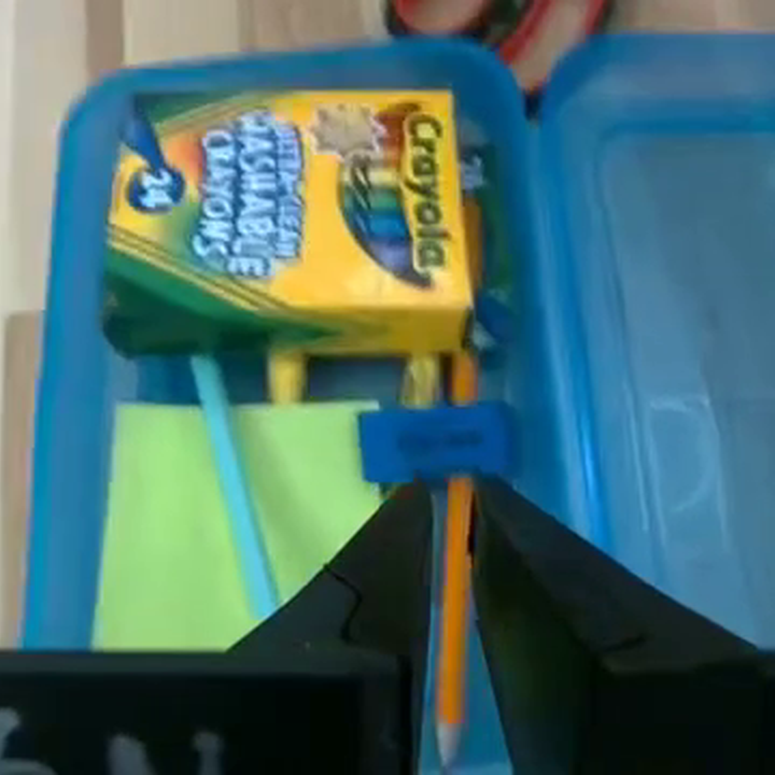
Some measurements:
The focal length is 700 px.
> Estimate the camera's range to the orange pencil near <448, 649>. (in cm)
Approximately 18.7 centimetres.
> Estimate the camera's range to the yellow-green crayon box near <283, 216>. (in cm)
Approximately 18.4 centimetres.
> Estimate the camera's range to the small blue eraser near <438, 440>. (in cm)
Approximately 19.3 centimetres.
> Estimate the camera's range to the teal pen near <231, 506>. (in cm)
Approximately 18.8 centimetres.
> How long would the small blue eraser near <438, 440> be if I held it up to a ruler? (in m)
I'd guess 0.042 metres.
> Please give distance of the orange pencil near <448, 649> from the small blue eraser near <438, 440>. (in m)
Somewhere around 0.056 metres.
